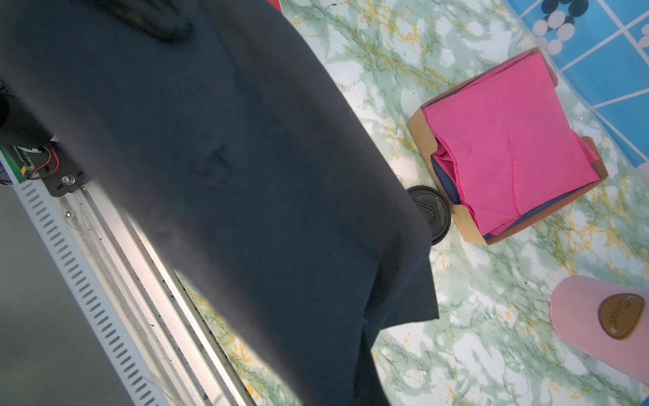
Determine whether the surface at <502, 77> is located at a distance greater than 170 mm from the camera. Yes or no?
Yes.
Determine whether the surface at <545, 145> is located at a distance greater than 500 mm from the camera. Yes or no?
No.
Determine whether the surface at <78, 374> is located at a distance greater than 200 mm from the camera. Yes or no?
Yes.
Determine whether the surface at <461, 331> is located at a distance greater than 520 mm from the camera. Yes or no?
No.
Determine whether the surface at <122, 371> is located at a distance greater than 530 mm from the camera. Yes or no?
No.
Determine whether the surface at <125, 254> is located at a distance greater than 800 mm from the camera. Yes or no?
No.
